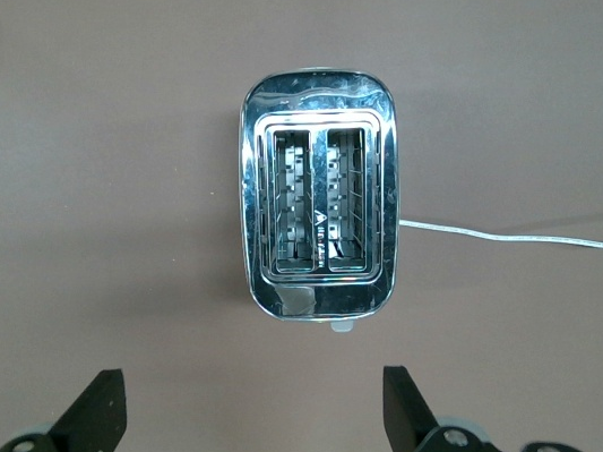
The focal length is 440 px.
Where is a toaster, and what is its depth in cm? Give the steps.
Pixel: (317, 209)
Edge pixels: (315, 69), (323, 320)
Span in pixels = sqrt((323 - 315)^2 + (320 - 69)^2) = 251 px
Real span ≈ 24.6 cm
Distance = focal length * real span / span in pixels = 440 * 24.6 / 251 = 43.1 cm
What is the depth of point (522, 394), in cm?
63.7
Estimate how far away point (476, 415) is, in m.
0.643
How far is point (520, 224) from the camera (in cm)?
60.6
